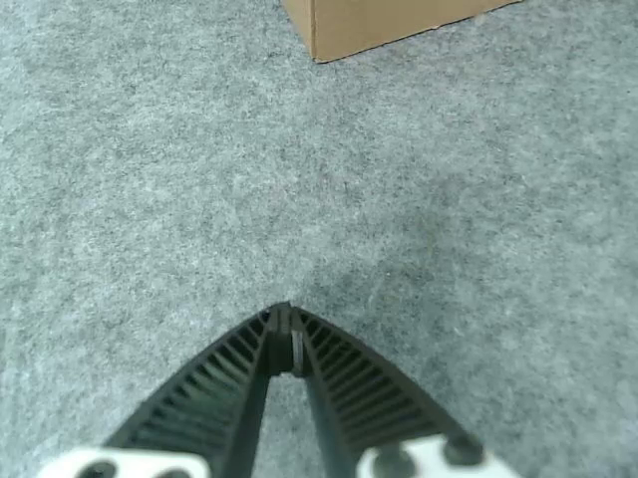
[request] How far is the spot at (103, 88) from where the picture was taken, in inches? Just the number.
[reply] 8.7
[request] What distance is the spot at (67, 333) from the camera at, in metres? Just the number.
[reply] 0.171
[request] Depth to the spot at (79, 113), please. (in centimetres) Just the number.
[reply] 21.4
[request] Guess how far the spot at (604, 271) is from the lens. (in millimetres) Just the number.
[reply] 179
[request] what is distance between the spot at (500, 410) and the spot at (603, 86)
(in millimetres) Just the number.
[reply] 164
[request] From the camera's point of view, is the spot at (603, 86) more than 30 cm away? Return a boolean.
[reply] false
